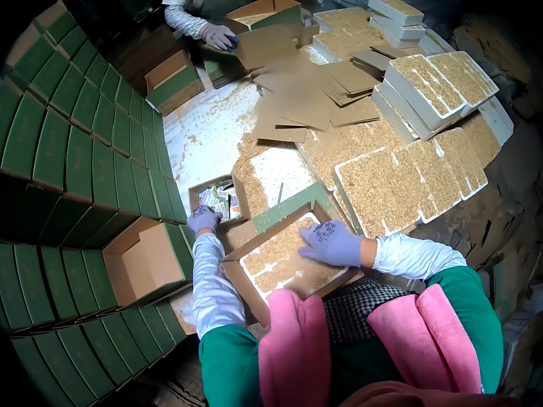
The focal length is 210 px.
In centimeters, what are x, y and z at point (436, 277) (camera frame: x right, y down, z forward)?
(27.3, 13.0, 25.1)

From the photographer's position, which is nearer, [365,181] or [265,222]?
[365,181]

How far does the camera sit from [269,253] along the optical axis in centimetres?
54.4

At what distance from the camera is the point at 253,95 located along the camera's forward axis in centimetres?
83.3

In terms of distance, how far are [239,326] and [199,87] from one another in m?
0.999

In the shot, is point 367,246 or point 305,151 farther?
point 305,151

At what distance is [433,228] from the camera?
1.304 metres

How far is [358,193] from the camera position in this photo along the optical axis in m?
0.522

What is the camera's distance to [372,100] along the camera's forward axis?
63.9cm

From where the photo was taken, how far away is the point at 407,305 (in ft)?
0.752

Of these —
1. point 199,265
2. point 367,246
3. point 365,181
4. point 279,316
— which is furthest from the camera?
point 365,181

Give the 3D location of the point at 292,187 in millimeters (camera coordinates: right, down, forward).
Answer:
(71, -55, 714)

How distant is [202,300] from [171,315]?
498 millimetres

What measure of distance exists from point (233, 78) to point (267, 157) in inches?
18.81

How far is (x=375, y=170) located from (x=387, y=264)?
0.310 metres

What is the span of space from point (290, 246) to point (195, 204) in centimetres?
34.2

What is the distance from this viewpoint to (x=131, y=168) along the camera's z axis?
1.749ft

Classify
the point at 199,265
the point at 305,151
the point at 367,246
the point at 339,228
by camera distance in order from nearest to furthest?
the point at 367,246 → the point at 339,228 → the point at 199,265 → the point at 305,151

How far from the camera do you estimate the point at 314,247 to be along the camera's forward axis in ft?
1.286

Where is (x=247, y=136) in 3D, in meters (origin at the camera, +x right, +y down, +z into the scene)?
(-0.099, -0.260, 0.787)

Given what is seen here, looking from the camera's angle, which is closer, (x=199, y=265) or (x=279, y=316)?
(x=279, y=316)

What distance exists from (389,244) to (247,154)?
0.596 metres

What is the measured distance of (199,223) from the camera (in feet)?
1.775
